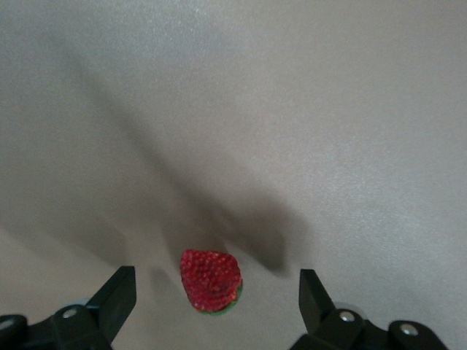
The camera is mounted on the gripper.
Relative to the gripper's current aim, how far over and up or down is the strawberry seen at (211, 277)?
Left by 0.2 centimeters; up by 1.4 centimeters
